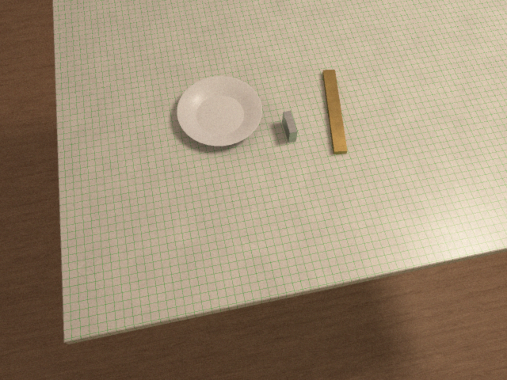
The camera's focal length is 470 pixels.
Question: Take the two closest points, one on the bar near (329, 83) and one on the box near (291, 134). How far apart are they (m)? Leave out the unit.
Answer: 0.083

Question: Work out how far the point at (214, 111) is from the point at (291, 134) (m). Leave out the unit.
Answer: 0.200

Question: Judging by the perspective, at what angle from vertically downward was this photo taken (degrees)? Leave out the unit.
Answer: 26

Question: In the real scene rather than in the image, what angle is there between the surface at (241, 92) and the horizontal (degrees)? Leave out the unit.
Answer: 28

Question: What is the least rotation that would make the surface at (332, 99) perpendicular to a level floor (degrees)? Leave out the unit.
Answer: 90

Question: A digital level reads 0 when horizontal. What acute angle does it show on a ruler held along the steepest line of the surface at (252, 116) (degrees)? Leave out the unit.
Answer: 28

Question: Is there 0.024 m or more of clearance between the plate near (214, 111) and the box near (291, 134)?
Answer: Yes.

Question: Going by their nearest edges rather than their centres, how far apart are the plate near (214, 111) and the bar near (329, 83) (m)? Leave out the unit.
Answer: 0.157

